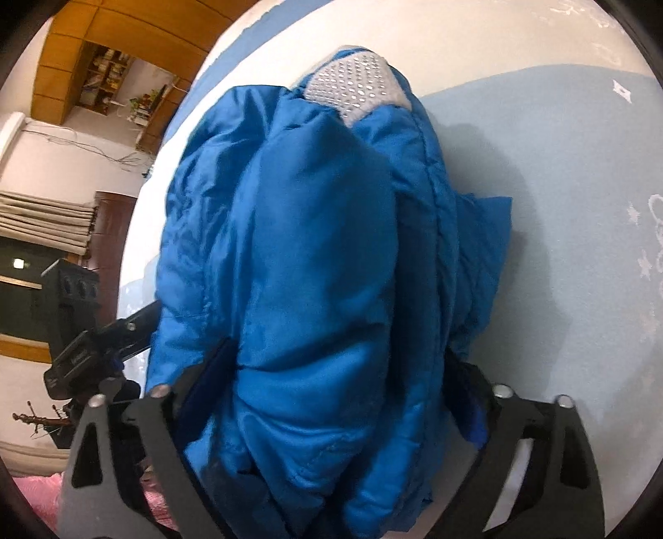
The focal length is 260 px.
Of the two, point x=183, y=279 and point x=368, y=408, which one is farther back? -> Looks like point x=183, y=279.
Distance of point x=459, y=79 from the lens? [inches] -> I'd estimate 5 inches.
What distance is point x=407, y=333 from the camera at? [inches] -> 3 inches from the camera.
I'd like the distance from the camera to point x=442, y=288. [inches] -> It's roughly 3 inches from the lens.
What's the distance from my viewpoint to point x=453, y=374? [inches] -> Point x=453, y=374 sits about 3 inches away.
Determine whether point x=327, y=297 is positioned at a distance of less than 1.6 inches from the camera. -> no
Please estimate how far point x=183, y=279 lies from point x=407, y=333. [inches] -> They're about 4 inches apart.
